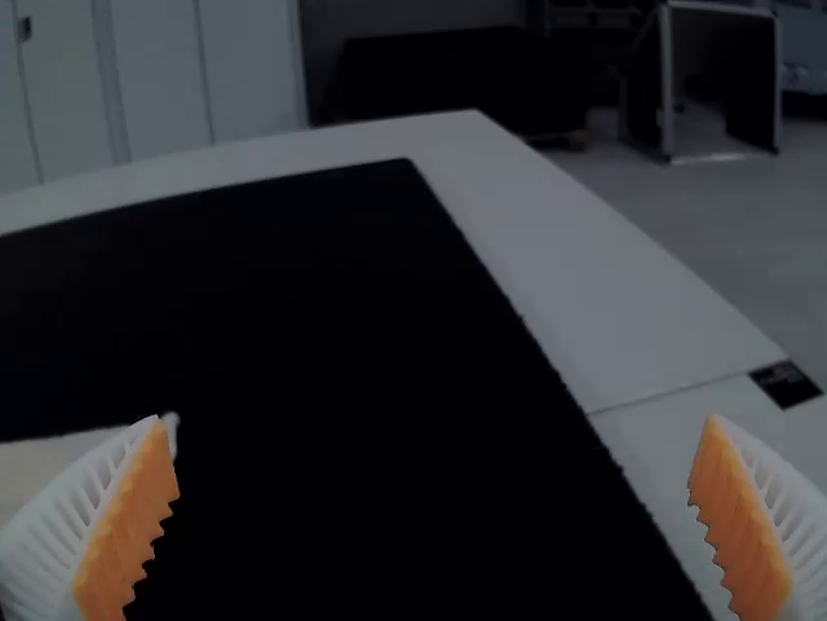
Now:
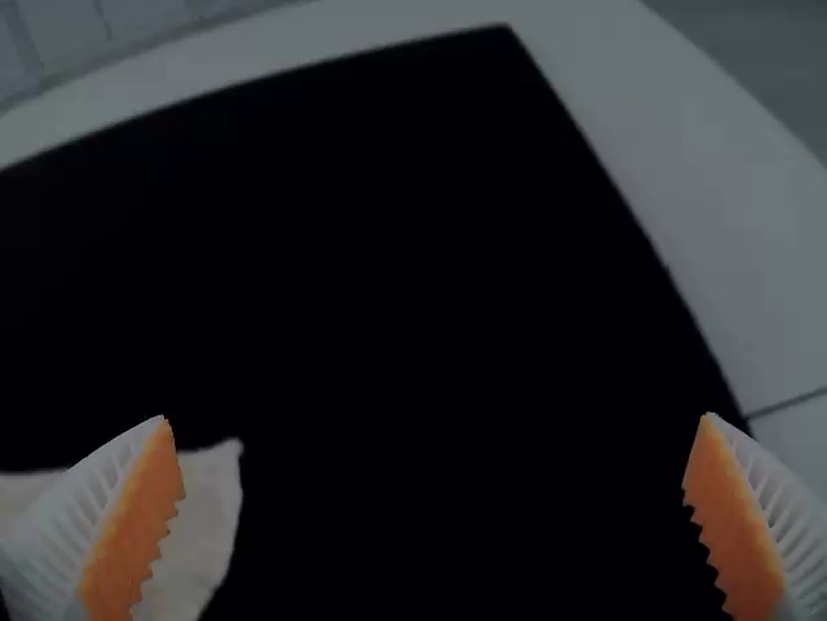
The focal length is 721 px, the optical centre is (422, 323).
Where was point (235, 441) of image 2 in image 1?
[173, 414]
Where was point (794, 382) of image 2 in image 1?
[629, 387]
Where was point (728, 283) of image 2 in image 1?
[573, 333]
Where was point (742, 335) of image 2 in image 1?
[583, 361]
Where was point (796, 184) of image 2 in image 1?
[641, 273]
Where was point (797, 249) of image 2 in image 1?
[637, 311]
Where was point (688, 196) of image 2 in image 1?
[543, 283]
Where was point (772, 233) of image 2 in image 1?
[614, 303]
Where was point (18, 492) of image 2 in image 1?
out of view
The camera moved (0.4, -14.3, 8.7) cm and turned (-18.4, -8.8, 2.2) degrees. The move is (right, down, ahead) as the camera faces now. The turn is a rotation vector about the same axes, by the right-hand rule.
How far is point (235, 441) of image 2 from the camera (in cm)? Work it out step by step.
Match in image 1: (173, 414)
Lens distortion: too large to triangulate
Estimated depth ≈ 36.3 cm
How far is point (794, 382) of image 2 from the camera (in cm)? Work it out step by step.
Match in image 1: (629, 387)
Lens distortion: too large to triangulate
Estimated depth ≈ 34.9 cm
